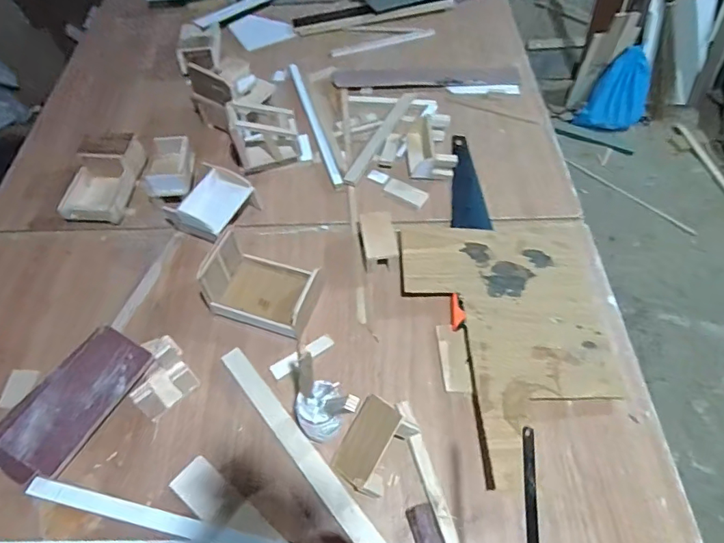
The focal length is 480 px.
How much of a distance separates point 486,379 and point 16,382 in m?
0.735

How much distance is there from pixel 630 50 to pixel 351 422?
2.030 meters

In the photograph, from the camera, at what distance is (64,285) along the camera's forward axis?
883 millimetres

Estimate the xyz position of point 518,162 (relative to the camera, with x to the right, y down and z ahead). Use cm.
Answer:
(34.2, -23.7, 104.5)

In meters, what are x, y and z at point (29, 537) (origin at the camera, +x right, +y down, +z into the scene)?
(-0.442, 0.354, 0.650)

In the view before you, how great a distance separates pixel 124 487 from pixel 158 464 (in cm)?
5.0

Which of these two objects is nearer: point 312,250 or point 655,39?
point 312,250

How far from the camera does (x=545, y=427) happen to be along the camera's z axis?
0.714 meters

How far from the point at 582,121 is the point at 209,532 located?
2.242 metres

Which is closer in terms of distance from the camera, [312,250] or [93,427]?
[93,427]

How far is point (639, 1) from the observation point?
7.051 ft

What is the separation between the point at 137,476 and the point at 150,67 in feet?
3.308

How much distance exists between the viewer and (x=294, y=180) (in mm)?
1013

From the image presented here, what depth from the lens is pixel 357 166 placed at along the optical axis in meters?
1.028

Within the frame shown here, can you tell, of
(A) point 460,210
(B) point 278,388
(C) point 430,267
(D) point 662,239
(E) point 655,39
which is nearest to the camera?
(B) point 278,388

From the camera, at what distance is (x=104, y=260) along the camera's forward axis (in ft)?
2.999

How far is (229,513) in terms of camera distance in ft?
2.153

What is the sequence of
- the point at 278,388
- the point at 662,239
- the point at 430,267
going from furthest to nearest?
1. the point at 662,239
2. the point at 430,267
3. the point at 278,388

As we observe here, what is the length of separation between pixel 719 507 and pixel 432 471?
118.3 centimetres

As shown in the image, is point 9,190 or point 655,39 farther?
point 655,39

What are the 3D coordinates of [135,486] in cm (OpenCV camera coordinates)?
(-32.2, 30.6, 69.2)

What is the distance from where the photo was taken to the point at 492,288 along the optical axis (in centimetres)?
83.3

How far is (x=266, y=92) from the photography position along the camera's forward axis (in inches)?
43.19
